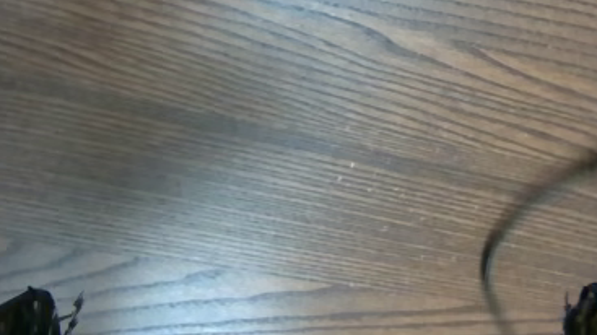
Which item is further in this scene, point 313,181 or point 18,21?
point 313,181

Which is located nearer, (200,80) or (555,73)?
(200,80)

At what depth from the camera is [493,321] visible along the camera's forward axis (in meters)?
0.368

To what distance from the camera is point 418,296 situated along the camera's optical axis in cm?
35.1

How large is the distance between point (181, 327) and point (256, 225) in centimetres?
8.0

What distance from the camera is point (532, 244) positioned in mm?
353

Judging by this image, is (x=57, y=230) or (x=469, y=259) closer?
(x=57, y=230)

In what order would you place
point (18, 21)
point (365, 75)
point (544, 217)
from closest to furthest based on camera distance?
point (18, 21) → point (365, 75) → point (544, 217)

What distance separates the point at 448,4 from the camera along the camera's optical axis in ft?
0.949

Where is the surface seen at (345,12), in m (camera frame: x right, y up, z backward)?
(0.026, 0.084, -0.282)

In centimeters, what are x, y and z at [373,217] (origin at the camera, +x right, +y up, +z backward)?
(4.6, -3.0, -32.6)

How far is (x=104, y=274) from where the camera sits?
0.310 metres

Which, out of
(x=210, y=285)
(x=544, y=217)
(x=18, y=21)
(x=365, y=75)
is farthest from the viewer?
(x=544, y=217)

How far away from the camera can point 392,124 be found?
30.8cm

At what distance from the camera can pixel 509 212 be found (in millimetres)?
341

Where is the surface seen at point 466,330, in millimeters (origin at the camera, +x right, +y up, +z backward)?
(116, -113, -367)

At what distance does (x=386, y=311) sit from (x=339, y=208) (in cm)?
8.2

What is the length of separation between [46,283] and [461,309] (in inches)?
10.23

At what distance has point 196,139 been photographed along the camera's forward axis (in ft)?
0.959

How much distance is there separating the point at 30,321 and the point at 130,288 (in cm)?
23.6

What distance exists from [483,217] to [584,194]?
7.4 centimetres

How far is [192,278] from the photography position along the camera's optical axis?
1.049 feet

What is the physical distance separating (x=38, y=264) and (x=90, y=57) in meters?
0.120
